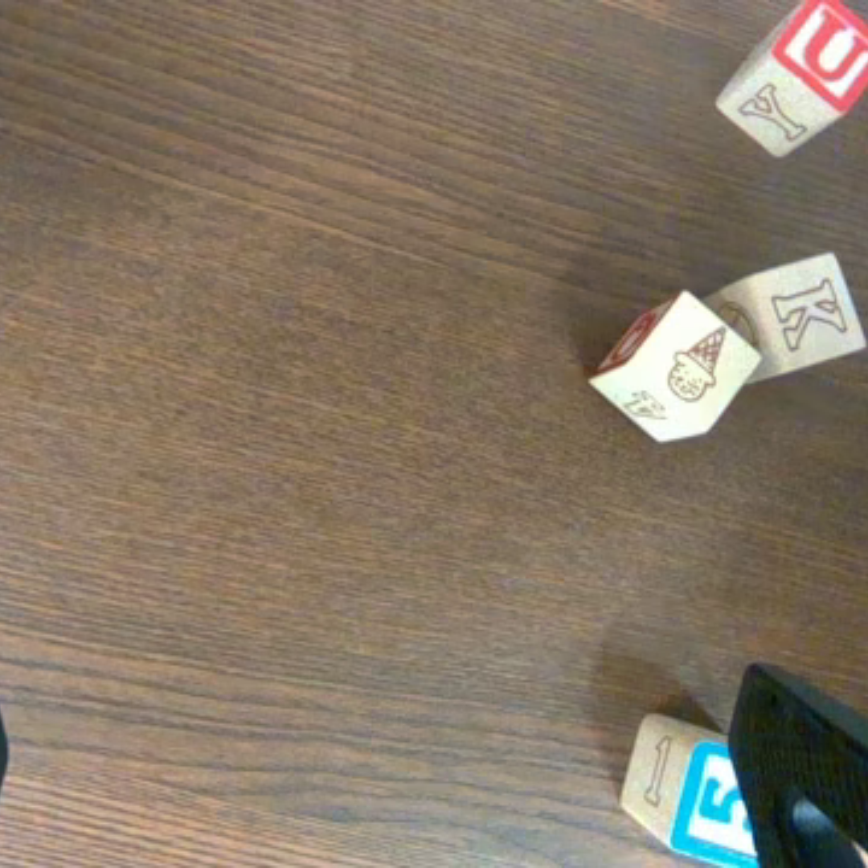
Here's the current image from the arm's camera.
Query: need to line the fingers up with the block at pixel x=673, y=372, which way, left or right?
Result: right
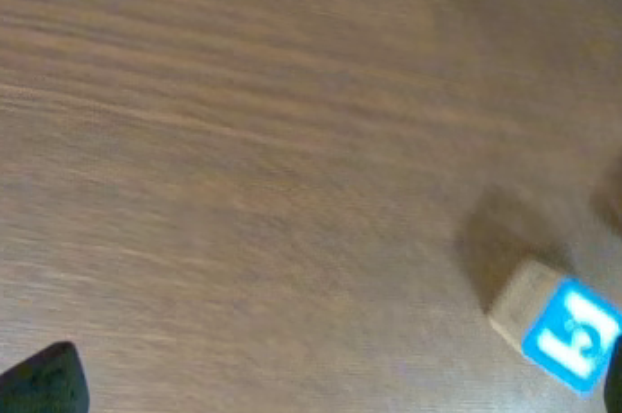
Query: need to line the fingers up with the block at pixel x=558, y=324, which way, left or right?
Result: right
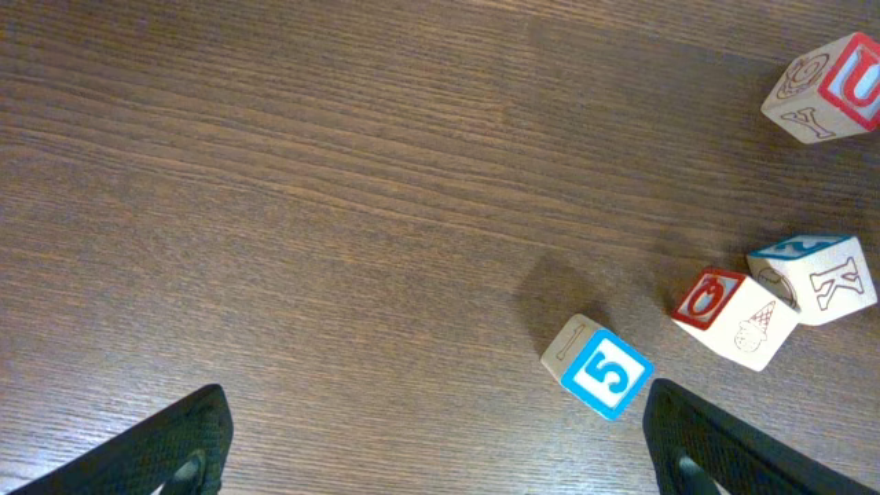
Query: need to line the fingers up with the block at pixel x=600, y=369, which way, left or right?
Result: right
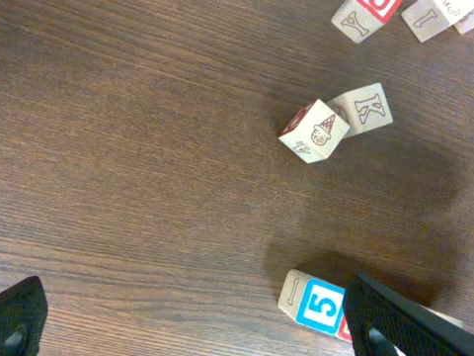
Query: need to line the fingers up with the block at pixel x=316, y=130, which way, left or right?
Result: right
